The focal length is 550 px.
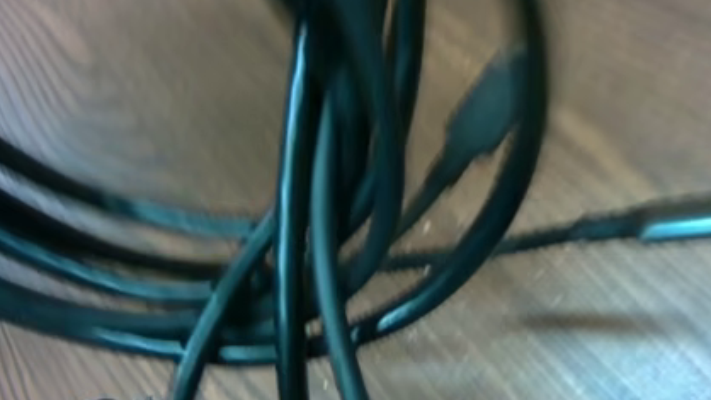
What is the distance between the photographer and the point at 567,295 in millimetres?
211

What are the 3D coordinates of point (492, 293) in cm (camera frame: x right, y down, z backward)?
(5.7, 3.9, -22.3)

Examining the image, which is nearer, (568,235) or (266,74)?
(568,235)

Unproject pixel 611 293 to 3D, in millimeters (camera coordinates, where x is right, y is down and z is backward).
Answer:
(100, 36, -205)

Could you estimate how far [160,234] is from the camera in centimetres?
30.0

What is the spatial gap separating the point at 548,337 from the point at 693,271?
6.1 cm

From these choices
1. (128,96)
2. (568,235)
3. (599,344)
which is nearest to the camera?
(599,344)

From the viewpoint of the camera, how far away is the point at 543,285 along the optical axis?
21.6 cm

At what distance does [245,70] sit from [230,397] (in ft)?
0.592

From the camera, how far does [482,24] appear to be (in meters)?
0.282

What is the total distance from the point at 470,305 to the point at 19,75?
1.151 ft

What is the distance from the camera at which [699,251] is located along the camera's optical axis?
0.654 ft

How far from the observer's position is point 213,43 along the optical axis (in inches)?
13.66

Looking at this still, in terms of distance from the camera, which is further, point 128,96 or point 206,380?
point 128,96

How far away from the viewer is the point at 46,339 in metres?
0.298

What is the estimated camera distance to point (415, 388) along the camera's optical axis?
21.8cm

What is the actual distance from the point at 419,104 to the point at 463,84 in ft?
0.078

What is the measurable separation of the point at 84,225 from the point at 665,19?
0.319 metres

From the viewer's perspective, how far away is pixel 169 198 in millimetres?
308

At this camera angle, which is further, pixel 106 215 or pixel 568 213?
pixel 106 215

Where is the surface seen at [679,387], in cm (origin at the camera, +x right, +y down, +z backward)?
(11.6, 6.7, -18.3)

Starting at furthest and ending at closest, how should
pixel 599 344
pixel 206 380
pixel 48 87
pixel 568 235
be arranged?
pixel 48 87 > pixel 206 380 > pixel 568 235 > pixel 599 344
